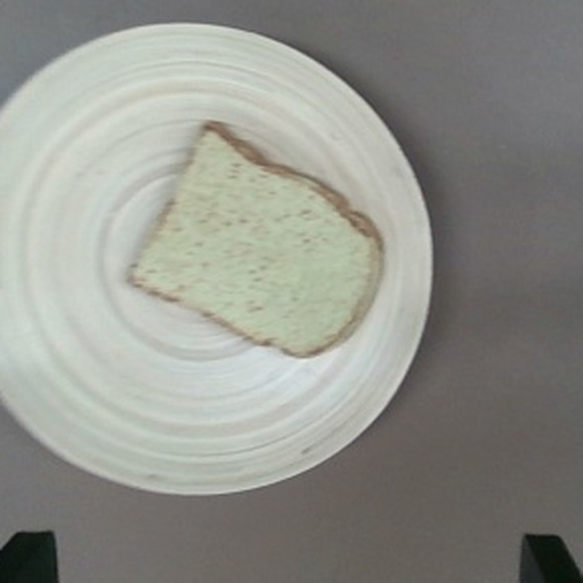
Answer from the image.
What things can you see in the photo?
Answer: A slice of bread on a round whitish plate, a grey surface, and two dark gripper fingertips.
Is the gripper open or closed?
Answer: It's open.
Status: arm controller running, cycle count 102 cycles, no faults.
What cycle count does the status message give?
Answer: 102 cycles
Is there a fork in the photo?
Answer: No, there isn't.
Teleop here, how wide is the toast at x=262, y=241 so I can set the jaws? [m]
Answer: Approximately 0.144 metres
